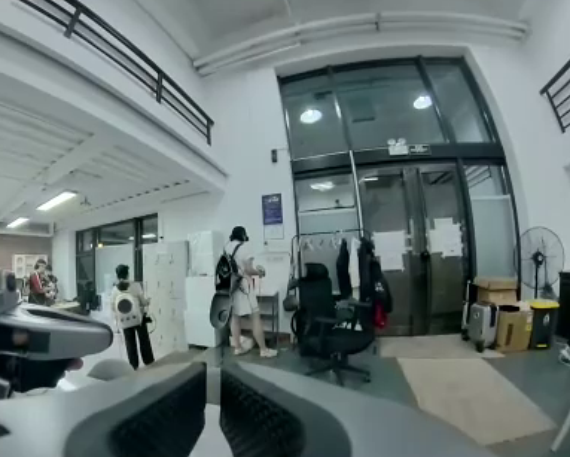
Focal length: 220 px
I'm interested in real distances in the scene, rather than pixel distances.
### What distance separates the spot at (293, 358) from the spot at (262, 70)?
4.58 metres

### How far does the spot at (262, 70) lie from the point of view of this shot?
3.70 metres

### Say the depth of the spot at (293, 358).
2.54 metres

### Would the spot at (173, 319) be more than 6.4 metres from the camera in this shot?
no

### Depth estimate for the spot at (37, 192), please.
2.32 metres

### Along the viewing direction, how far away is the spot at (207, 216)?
3.49 metres

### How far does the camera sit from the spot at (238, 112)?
3.65 metres

